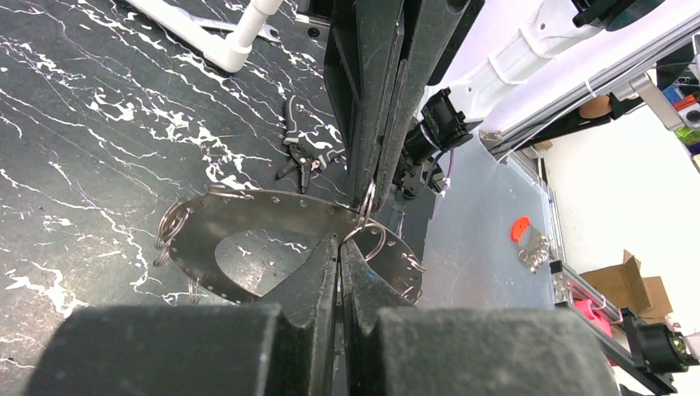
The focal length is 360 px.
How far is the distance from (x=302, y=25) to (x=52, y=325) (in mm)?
292

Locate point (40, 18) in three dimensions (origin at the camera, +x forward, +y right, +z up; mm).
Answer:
(371, -318, 192)

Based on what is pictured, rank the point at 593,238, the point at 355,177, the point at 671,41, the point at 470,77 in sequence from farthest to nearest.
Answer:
the point at 593,238 → the point at 671,41 → the point at 470,77 → the point at 355,177

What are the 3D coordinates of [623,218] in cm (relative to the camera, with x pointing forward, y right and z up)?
(232.5, 184.8, -11.0)

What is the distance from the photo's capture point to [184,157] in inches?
15.73

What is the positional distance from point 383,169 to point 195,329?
4.30 inches

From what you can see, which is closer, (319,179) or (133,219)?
(133,219)

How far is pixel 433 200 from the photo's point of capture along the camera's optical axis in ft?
2.152

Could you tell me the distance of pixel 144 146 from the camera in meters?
0.378

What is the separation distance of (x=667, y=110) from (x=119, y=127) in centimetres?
101.0

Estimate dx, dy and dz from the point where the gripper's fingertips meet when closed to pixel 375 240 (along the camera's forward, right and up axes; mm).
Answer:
(3, 16, 1)

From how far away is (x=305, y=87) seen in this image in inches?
22.79

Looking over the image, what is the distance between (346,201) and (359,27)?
1.325 feet

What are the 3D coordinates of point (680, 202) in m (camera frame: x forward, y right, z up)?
(2.118, 2.025, -0.006)

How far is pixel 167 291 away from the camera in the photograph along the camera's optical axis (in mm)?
331

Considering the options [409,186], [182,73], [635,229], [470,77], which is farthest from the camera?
[635,229]

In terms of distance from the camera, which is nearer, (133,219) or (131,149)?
(133,219)

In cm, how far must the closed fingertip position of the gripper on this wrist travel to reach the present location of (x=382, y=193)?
2.9

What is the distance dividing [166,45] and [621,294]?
229.8 cm

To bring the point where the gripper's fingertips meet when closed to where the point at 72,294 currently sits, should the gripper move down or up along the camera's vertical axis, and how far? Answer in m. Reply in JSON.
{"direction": "down", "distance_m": 0.059}

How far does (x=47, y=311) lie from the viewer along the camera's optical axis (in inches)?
10.82

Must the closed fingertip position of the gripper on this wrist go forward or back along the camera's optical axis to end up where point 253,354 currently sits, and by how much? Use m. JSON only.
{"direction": "back", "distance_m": 0.117}

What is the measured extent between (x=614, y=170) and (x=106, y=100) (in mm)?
3149

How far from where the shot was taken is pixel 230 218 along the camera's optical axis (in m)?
0.155

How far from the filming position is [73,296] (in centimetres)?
28.8

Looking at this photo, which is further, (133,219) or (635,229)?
(635,229)

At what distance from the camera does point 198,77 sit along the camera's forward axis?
45.9cm
